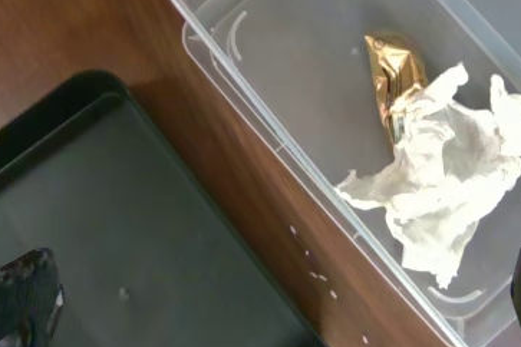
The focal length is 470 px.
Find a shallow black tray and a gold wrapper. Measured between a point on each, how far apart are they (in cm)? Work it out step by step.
Shallow black tray: at (75, 184), depth: about 33.6 cm
Gold wrapper: at (396, 65), depth: about 33.3 cm
Offset in the image plane: about 24.7 cm
Depth offset = 33.6 - 33.3 = 0.3 cm
Distance = sqrt(offset in the image plane^2 + depth offset^2) = sqrt(24.7^2 + 0.3^2) = 24.7 cm
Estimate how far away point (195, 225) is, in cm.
33.7
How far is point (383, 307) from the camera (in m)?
0.342
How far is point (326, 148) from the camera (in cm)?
35.3
